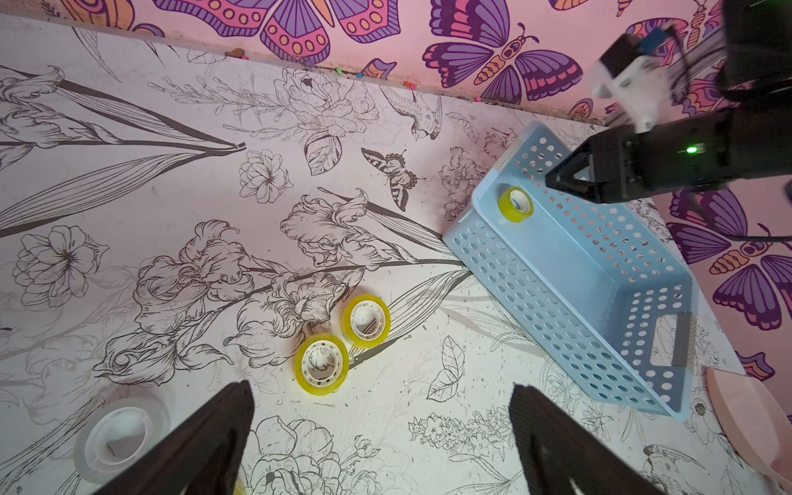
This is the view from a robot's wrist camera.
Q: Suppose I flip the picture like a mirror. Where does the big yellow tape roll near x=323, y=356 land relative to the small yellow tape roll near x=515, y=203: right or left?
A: Right.
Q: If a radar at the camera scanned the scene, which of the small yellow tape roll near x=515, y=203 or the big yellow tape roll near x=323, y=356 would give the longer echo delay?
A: The small yellow tape roll.
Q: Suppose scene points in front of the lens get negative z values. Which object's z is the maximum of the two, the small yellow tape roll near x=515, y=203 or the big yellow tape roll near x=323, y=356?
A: The big yellow tape roll.
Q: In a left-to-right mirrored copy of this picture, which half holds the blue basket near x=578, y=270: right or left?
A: Left.
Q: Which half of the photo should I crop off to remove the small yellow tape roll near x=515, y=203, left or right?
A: Right.
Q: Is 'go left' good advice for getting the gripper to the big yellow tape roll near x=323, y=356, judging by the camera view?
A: Yes.
